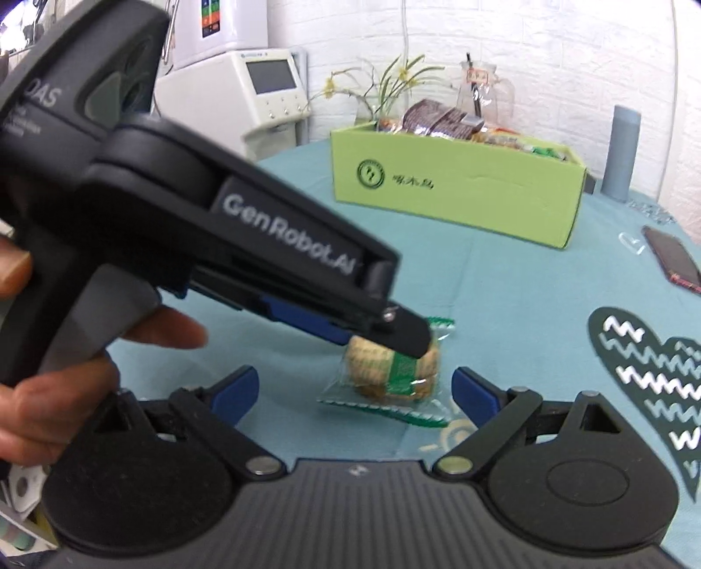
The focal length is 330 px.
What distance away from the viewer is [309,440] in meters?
0.148

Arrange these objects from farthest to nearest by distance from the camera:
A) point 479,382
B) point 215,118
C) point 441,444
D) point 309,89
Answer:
point 309,89 > point 215,118 > point 441,444 > point 479,382

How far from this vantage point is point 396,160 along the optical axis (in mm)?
329

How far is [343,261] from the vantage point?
8.0cm

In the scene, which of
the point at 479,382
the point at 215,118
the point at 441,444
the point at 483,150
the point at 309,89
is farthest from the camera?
the point at 309,89

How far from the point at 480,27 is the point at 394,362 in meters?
0.770

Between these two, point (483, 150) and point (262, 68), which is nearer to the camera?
point (483, 150)

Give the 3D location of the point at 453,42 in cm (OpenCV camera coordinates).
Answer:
(21.2, -57.5, 57.1)

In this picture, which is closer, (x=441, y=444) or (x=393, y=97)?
(x=441, y=444)

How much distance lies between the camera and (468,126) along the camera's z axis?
12.55 inches

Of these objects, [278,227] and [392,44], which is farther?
[392,44]

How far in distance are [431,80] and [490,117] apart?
0.613 feet

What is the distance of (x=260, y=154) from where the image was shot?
77.8cm

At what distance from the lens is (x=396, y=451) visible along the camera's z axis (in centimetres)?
14.2

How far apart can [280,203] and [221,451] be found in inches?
2.16

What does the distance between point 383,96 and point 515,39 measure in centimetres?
34.5

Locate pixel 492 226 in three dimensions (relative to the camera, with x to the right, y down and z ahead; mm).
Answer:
(136, -68, 318)

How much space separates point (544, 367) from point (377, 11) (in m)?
0.856

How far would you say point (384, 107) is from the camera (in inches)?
24.94

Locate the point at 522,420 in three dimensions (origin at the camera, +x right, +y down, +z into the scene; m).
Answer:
(0.041, 0.033, 0.072)

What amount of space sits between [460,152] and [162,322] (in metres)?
0.294

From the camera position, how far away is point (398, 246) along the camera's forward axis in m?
0.299

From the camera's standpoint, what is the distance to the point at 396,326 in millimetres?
117
